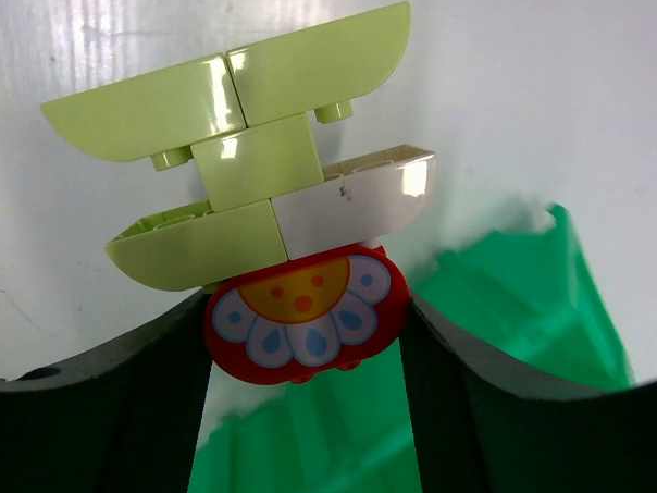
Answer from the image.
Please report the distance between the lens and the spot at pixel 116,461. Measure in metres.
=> It's about 0.075m away.
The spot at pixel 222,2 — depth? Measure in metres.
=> Roughly 0.167m.
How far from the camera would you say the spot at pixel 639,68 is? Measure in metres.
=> 0.225m.
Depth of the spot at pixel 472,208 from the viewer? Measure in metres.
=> The spot at pixel 472,208 sits about 0.233m away.
